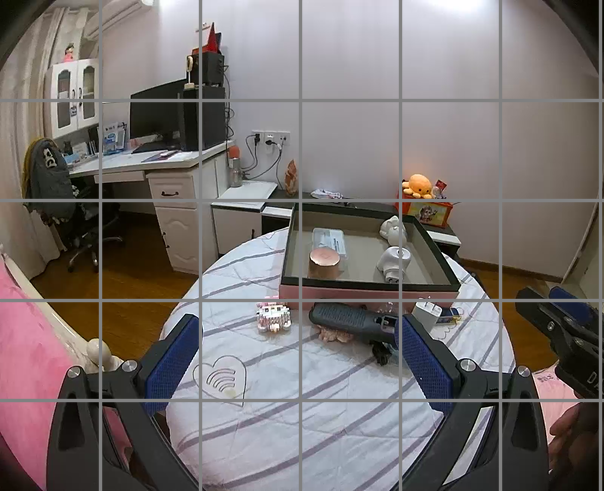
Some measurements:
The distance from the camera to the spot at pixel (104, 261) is 136.8 cm.
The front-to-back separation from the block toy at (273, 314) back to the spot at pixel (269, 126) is 101.4 cm.
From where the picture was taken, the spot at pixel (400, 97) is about 106.1 cm away.
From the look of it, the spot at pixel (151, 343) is 93.4 cm from the camera.
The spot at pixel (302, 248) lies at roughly 44.1 cm from the camera.
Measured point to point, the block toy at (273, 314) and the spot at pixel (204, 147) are 114.5 cm apart.
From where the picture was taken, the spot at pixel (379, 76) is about 101.1 cm away.
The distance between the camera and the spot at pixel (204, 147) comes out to 111.0 cm.
